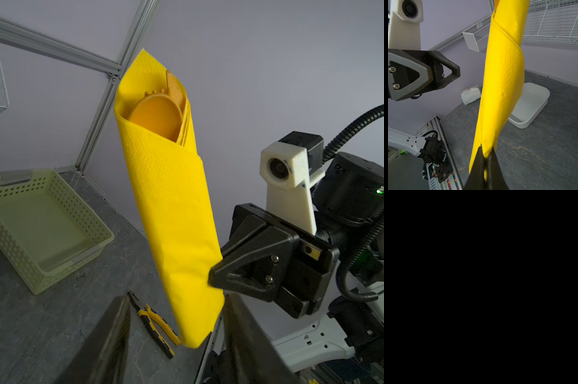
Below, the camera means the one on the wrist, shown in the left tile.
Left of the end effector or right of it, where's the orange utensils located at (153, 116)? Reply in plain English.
The orange utensils located at (153, 116)? left.

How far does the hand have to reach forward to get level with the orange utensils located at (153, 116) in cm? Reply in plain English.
8.0 cm in the pointing direction.

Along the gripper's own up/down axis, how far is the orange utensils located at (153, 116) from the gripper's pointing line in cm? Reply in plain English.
5.8 cm up relative to the gripper axis.

